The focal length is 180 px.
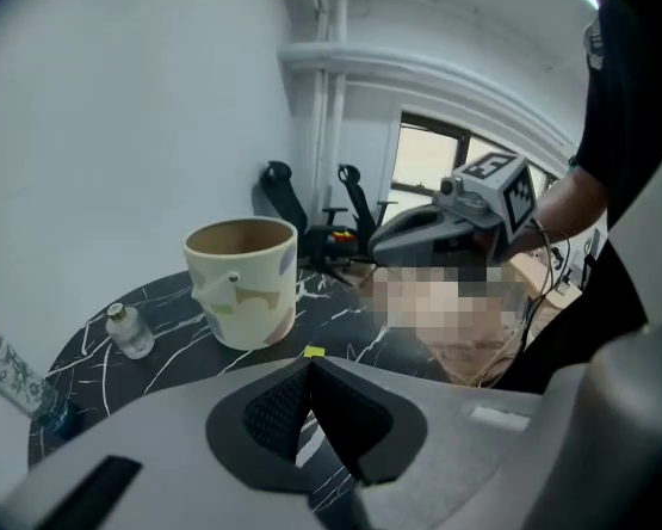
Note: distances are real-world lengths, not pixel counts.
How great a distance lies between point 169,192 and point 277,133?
1173 millimetres

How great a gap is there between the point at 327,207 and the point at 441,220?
175.8cm

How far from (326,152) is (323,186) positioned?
339 mm

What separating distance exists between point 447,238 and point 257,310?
0.250 metres

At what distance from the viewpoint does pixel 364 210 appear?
4.780 ft

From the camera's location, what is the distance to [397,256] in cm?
17.0

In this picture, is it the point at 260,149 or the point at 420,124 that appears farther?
the point at 420,124

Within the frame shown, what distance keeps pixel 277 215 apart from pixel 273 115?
868 millimetres

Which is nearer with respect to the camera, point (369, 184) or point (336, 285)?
point (336, 285)

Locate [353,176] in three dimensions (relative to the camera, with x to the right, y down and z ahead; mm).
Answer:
(186, -692, 1325)

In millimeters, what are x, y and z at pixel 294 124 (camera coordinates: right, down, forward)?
(-344, -1424, 1525)

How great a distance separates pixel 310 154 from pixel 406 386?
1.883 metres

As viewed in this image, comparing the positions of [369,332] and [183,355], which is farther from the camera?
[369,332]

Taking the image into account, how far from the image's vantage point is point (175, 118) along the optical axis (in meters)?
0.417

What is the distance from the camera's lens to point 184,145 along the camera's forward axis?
502 millimetres

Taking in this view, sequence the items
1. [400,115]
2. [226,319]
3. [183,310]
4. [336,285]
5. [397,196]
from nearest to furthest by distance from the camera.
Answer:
[226,319]
[183,310]
[336,285]
[400,115]
[397,196]

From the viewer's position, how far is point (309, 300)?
420 mm

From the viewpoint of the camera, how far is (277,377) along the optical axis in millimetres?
79

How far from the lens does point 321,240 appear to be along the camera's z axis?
1.318 metres

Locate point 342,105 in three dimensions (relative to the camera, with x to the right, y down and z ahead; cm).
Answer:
(14.5, -147.7, 135.7)

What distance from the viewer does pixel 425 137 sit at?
5.798 ft

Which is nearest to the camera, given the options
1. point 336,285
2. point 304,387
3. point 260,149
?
point 304,387

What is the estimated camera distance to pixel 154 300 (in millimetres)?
323
